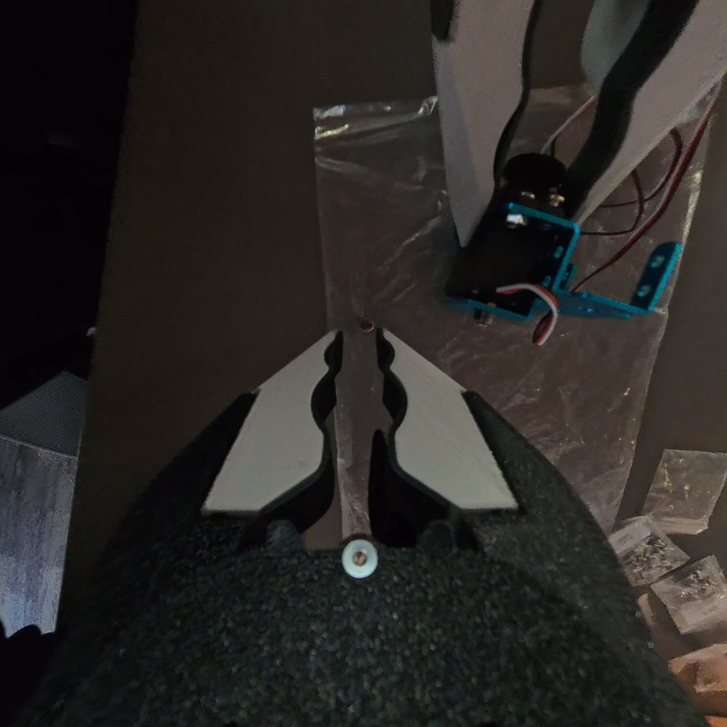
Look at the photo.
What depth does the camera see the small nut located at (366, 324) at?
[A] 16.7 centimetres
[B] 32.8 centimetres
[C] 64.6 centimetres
A
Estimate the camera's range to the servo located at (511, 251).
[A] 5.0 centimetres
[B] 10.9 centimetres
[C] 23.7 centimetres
B
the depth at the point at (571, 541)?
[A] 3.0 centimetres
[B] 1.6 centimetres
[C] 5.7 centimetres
C
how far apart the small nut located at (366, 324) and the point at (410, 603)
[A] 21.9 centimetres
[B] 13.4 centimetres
B
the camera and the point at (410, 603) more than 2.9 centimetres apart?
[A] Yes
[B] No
A
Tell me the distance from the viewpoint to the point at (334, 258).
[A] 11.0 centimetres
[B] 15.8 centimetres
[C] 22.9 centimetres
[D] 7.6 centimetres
B
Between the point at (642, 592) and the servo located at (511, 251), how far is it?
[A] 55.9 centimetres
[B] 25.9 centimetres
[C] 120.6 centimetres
B
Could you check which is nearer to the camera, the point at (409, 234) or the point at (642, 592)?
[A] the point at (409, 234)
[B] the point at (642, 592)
A
